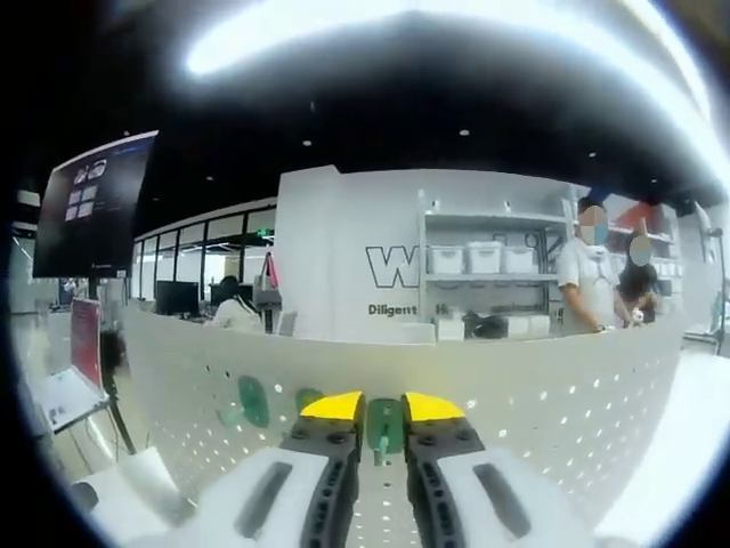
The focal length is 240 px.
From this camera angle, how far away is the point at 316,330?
253.8 centimetres

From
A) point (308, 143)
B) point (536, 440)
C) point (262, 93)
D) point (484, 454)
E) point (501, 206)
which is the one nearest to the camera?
point (484, 454)

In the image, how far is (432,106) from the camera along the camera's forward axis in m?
1.791

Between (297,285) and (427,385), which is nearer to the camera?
(427,385)

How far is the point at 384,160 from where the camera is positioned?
8.729 feet

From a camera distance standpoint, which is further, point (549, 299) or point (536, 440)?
point (549, 299)

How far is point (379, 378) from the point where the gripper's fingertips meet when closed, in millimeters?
14

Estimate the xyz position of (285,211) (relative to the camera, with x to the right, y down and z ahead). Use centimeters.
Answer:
(-113.2, -82.8, 267.9)

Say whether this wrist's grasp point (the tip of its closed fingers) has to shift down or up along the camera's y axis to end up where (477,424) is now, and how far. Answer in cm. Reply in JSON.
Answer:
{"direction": "down", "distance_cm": 3.6}

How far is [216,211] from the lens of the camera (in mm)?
3598

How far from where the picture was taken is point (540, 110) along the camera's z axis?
59.90 inches

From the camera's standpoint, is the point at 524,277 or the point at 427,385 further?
the point at 524,277

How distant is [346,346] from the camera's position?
0.138 metres

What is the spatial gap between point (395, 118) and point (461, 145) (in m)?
0.834

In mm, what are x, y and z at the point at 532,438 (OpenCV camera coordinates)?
(108, 112, 117)

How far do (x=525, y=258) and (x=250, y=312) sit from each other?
2450 mm

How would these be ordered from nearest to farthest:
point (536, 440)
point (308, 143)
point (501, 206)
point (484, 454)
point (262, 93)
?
1. point (484, 454)
2. point (536, 440)
3. point (262, 93)
4. point (308, 143)
5. point (501, 206)

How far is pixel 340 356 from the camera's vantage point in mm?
139

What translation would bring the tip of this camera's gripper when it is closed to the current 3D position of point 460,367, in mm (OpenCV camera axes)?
(35, -5, 0)

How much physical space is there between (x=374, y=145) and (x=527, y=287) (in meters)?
2.337

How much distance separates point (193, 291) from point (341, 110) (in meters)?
2.585

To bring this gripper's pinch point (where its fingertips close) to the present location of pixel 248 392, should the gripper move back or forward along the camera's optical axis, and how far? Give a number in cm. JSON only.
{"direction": "forward", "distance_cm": 2.2}

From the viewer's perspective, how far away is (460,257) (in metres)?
1.971

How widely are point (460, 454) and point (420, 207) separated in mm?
2091

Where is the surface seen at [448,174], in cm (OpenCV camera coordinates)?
(84.0, -128.5, 263.8)

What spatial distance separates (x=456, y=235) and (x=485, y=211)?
51.3cm

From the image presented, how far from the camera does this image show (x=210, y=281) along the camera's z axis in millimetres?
3645
